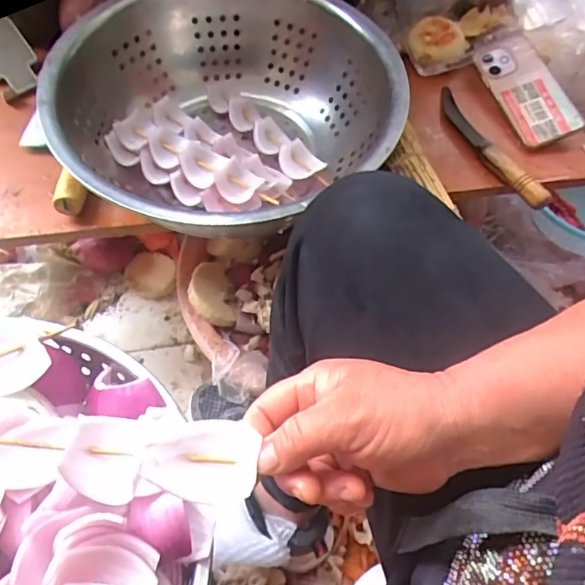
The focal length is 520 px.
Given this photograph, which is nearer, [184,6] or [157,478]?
[157,478]

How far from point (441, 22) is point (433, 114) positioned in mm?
157

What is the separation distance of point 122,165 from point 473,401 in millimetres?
464

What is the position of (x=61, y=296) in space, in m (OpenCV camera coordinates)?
(-0.354, 0.005, 0.800)

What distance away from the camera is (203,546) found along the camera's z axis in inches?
13.43

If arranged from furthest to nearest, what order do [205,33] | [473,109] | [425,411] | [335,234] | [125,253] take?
[125,253]
[473,109]
[205,33]
[335,234]
[425,411]

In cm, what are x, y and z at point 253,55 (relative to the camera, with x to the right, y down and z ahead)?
(-5.0, -30.2, 65.5)

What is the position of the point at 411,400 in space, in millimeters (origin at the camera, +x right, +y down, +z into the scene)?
(62, 56, 274)

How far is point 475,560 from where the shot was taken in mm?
252

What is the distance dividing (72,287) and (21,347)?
0.468 meters

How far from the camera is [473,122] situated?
70.6cm

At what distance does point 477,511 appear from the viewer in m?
0.244

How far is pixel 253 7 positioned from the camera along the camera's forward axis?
2.017 feet

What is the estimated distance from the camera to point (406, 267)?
0.327 metres

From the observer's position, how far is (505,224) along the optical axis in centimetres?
92.0

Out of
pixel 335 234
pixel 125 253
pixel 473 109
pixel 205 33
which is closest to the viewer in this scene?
pixel 335 234

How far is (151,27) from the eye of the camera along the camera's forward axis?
23.21 inches

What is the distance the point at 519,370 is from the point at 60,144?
41.2 cm

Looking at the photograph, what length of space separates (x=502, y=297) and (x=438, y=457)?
0.121m

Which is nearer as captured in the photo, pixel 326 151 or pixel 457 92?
pixel 326 151

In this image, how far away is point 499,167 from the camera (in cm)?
63.9

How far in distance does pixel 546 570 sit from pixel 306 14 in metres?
0.616

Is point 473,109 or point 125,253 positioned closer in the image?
point 473,109
